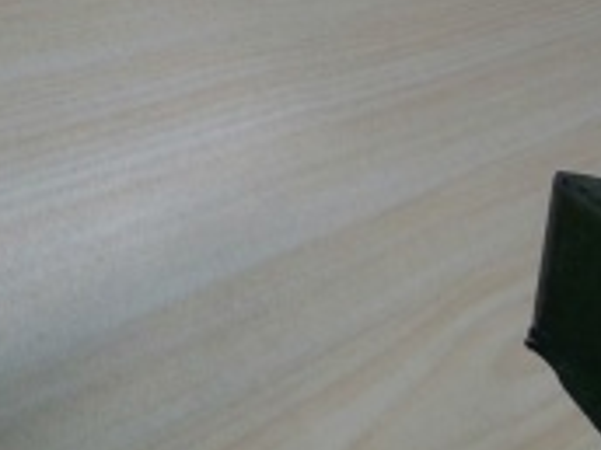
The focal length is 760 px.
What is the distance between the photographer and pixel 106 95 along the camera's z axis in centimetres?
15.9

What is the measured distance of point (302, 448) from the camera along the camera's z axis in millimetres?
148

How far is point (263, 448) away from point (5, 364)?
49mm

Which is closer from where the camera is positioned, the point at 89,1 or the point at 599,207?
the point at 599,207

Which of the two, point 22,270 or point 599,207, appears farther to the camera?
point 22,270

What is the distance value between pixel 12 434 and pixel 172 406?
0.029 metres

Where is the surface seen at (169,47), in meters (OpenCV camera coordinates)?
(-0.031, -0.042, 0.174)

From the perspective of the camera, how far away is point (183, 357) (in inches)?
5.65

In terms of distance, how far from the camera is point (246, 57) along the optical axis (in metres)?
0.184

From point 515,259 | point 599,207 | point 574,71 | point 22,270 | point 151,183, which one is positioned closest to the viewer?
point 599,207

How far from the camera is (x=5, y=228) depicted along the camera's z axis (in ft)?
0.447

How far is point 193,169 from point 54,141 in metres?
0.031

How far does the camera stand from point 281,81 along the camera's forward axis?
186 mm

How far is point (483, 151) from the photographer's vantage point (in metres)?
0.210

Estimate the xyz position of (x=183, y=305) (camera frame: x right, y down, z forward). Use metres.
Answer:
(-0.023, 0.015, 0.148)

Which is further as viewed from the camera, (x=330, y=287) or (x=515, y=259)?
(x=515, y=259)

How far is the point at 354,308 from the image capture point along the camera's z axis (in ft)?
0.549

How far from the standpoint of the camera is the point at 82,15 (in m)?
0.165

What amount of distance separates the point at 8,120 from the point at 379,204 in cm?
8.7

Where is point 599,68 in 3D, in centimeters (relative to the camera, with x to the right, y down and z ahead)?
(9.6, -5.2, 25.7)

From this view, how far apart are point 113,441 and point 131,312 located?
0.077 ft

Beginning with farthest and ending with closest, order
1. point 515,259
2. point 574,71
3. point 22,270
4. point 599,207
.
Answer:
point 574,71 → point 515,259 → point 22,270 → point 599,207

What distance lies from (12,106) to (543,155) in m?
0.146
